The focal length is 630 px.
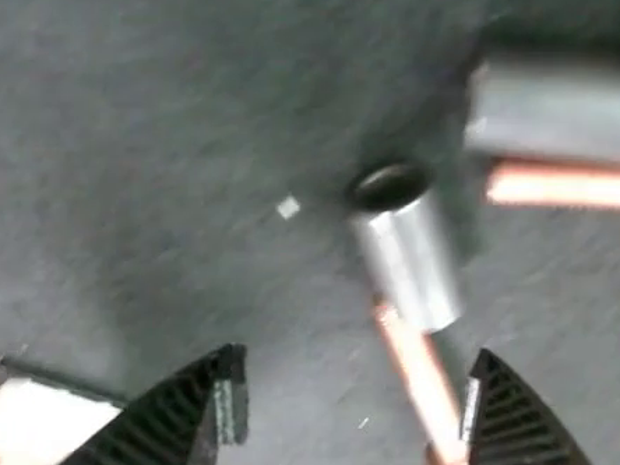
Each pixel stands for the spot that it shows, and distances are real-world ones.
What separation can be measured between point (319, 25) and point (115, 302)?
0.345 feet

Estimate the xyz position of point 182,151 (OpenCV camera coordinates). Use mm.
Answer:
(-30, -19, 148)

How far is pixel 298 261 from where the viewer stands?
16.5cm

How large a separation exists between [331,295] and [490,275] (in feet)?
0.14

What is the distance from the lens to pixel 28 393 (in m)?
0.22

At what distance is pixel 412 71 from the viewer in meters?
0.13

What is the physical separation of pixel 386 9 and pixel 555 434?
79 mm

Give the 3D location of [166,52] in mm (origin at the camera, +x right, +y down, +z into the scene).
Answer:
(-30, -37, 132)

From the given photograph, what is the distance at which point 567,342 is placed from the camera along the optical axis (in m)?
0.17

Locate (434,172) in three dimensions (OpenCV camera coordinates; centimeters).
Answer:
(2.7, -1.3, 14.1)

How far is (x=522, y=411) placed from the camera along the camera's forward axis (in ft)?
0.35

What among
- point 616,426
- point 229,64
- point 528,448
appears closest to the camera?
point 528,448

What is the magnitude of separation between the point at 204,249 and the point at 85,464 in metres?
0.08

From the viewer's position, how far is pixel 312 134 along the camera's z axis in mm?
140

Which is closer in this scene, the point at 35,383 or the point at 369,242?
the point at 369,242

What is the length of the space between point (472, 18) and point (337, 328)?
0.303 feet

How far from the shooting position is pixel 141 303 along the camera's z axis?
18.4 centimetres

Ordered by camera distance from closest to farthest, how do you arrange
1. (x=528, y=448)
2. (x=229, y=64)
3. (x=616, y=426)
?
(x=528, y=448)
(x=229, y=64)
(x=616, y=426)

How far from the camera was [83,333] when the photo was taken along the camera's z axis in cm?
19.8

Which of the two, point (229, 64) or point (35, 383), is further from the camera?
point (35, 383)

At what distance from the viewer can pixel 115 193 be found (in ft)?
0.52

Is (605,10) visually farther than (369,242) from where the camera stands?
No
